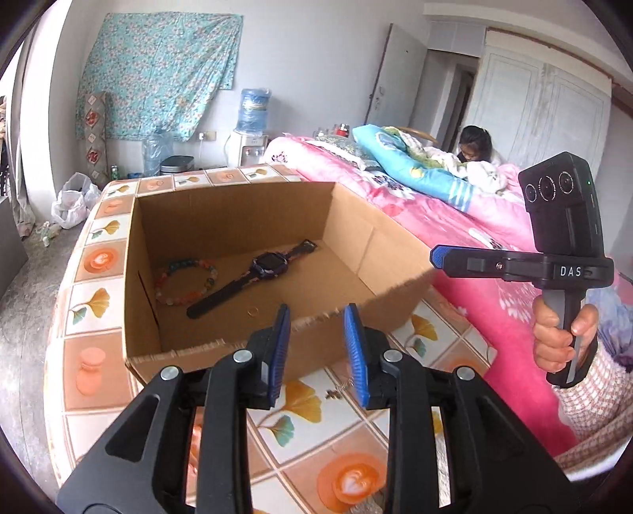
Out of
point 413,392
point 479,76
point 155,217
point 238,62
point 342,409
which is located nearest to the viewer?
point 413,392

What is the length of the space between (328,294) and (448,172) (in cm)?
72.0

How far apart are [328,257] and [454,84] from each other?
392.5 centimetres

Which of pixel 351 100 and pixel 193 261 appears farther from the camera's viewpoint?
pixel 351 100

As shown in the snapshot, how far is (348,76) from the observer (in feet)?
6.668

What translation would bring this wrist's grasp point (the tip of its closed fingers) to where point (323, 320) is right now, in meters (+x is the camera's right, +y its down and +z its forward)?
(0.003, 0.011, 0.027)

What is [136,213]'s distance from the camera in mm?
212

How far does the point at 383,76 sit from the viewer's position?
2.143 metres

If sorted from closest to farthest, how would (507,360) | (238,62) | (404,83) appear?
(507,360) → (238,62) → (404,83)

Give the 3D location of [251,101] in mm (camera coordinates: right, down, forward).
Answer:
(-535, -1195, 1608)

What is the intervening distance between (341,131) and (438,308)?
4.289 feet

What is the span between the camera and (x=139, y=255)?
0.669 ft

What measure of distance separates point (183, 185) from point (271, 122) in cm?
181.6

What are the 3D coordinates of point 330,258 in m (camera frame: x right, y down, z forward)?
(0.020, 0.010, 0.401)

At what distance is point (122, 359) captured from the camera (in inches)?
6.82

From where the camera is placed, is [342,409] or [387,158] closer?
[342,409]

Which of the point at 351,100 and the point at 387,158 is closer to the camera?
the point at 387,158

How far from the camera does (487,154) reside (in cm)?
106.4

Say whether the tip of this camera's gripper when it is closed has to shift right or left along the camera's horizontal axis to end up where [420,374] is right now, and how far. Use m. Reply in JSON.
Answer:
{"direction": "right", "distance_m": 0.034}

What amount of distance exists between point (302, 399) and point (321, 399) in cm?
1.8

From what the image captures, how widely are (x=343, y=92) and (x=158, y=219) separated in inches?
99.31

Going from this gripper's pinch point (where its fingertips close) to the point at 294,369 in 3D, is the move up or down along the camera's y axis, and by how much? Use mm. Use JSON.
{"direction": "down", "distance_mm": 69}

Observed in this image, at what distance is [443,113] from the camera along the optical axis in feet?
9.387

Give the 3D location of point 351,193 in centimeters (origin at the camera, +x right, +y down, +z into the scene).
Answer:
(4.9, -8.8, 35.6)

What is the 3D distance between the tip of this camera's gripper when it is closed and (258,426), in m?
0.140

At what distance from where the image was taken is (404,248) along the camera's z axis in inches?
11.56

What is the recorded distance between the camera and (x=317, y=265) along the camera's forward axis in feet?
1.250
